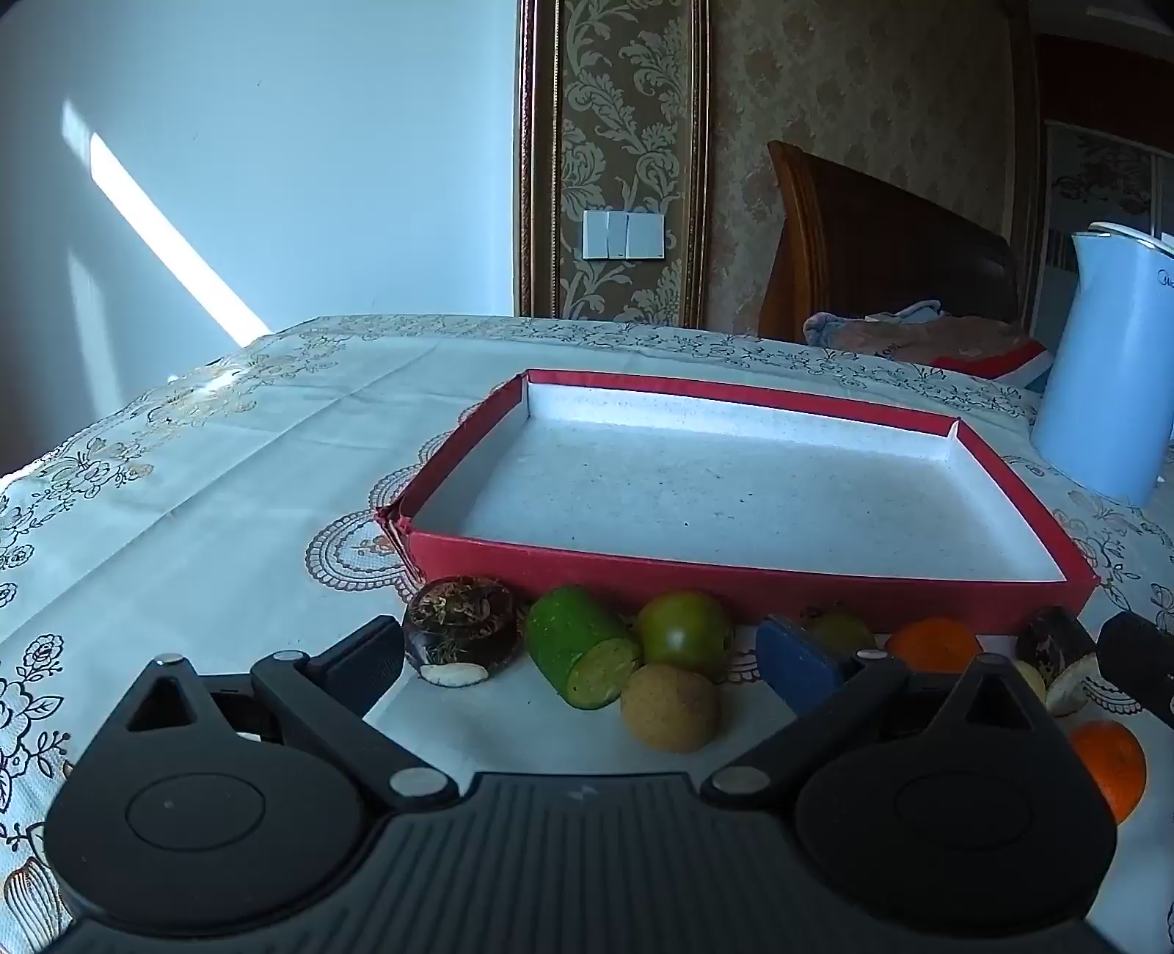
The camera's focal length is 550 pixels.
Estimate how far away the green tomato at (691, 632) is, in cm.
18.7
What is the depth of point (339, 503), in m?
0.28
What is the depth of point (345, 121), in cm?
67.3
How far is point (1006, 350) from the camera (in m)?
1.24
